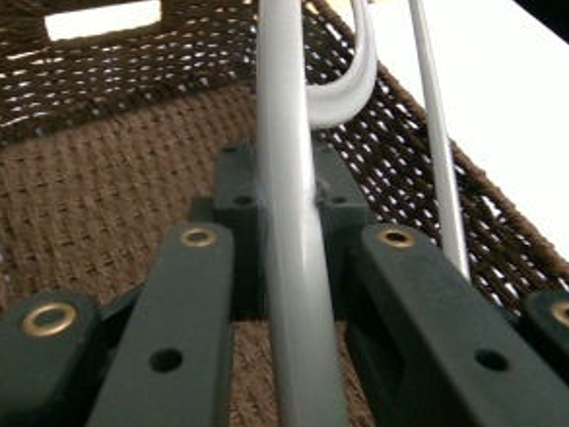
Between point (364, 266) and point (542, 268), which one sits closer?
point (364, 266)

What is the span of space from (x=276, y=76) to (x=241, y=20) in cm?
29.6

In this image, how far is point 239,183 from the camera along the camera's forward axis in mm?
97

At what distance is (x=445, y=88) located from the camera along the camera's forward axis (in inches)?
19.83

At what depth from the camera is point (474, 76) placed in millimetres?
538

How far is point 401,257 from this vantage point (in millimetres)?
77

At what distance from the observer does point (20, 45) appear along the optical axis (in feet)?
0.856

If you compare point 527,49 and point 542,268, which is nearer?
point 542,268

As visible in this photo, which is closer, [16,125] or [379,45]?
[16,125]

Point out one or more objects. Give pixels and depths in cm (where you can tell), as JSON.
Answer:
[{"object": "brown wicker basket", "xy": [78, 177], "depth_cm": 29.6}, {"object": "pale grey hanger", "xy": [288, 224]}]

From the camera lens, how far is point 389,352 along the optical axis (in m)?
0.078

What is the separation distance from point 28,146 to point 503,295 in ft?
1.100

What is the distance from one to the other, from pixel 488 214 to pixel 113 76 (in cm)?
28.3

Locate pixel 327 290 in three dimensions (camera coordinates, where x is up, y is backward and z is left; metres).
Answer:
(-0.015, -0.084, -0.008)

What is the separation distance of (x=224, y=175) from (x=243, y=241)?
0.068ft

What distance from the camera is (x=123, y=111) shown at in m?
0.340

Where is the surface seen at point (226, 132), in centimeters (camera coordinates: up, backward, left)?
(6.9, -36.2, 5.1)

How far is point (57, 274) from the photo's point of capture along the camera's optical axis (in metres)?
0.253
